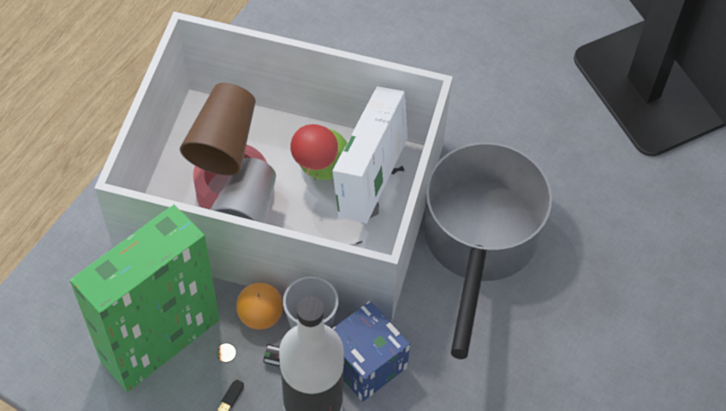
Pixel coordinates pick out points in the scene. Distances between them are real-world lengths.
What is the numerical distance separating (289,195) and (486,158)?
0.285 meters

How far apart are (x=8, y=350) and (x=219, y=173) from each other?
1.202ft

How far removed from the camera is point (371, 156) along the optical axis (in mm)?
1685

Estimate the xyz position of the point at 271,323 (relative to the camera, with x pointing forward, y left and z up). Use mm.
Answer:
(1705, 121, -156)

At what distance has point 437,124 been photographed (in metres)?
1.704

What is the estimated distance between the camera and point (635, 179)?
186.8 cm

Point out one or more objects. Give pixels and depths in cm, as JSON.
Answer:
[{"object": "bottle", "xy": [312, 362], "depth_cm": 147.8}, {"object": "coin", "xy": [225, 353], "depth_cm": 171.1}]

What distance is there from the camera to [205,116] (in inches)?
66.94

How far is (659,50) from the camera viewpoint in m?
1.832

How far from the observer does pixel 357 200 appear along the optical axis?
1696 mm

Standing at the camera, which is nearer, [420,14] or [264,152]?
[264,152]

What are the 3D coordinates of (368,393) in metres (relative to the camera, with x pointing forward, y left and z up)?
(1.672, -0.007, -0.245)

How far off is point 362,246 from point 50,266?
433mm

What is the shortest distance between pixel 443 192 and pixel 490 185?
7.0cm

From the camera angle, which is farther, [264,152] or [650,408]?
[264,152]

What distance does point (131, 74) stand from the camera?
302.8cm

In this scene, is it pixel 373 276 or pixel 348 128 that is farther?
pixel 348 128

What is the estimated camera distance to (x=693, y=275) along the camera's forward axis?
1.789 m
